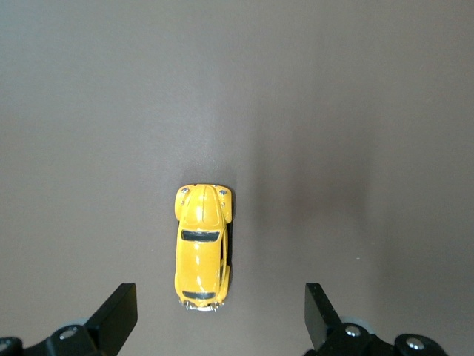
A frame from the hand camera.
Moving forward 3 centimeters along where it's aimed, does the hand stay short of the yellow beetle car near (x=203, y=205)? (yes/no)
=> Yes
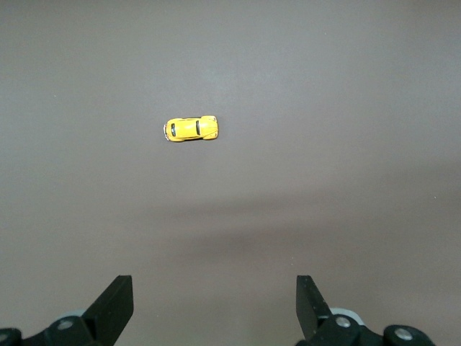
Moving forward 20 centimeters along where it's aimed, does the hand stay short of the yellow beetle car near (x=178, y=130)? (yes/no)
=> Yes
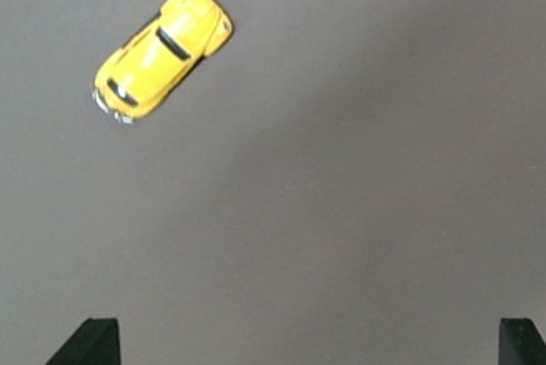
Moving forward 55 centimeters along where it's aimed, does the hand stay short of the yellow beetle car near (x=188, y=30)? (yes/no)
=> No
